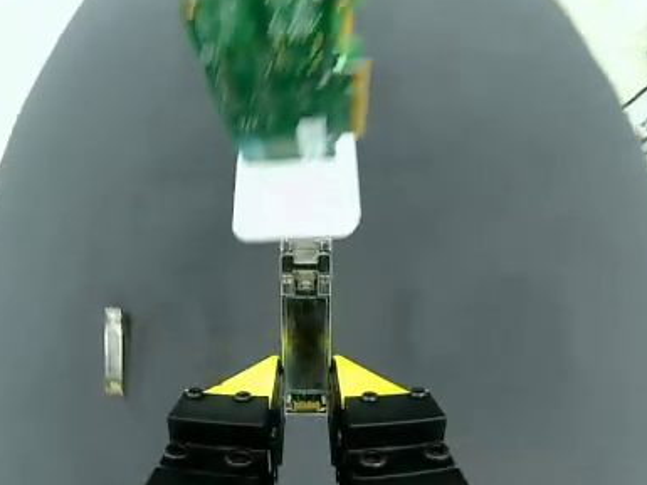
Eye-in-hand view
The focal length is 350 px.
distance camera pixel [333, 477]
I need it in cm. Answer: 17.8 cm
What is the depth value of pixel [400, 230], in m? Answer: 0.226 m
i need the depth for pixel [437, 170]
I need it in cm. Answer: 23.8 cm
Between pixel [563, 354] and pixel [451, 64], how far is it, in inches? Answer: 10.0 in
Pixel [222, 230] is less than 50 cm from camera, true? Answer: yes
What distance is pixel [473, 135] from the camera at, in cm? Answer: 24.7 cm
